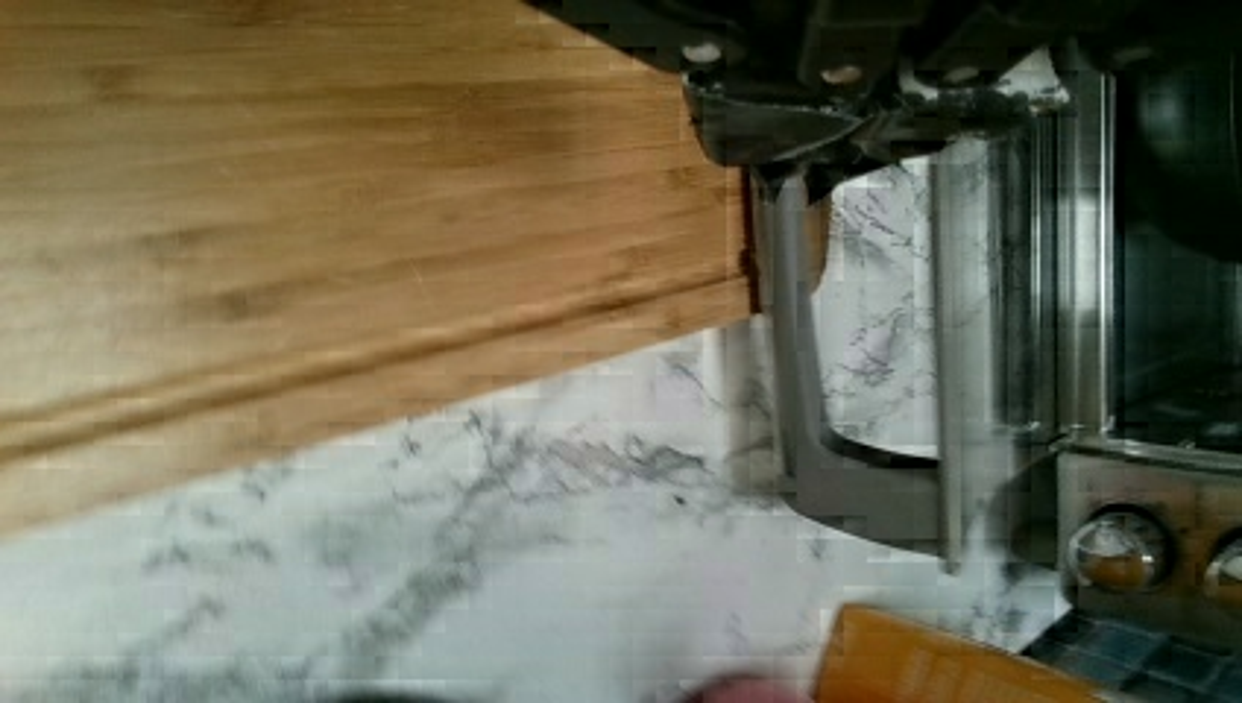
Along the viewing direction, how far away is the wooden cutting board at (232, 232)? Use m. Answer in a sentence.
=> I'd say 0.21 m.
